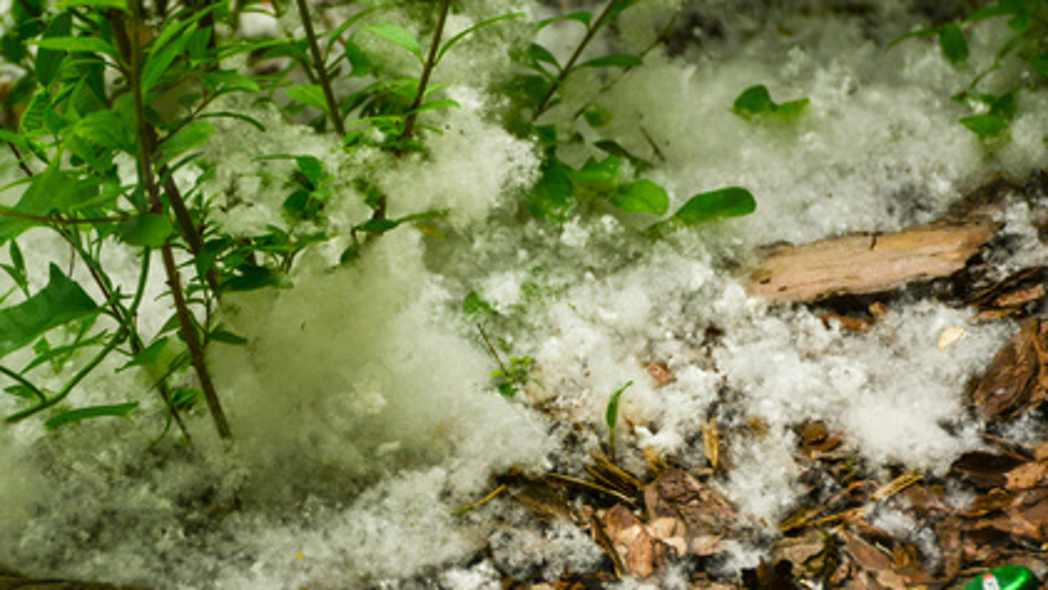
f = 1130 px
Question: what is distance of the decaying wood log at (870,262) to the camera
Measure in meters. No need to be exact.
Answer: ~0.47 m

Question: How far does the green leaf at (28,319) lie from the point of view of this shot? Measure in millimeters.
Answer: ~332 mm

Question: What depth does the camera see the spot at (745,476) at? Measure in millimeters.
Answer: ~415 mm

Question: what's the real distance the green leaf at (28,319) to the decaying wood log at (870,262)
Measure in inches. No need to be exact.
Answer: ~13 in

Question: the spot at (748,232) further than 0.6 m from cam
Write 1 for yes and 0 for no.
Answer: 0

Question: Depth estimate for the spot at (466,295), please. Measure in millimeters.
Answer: ~475 mm

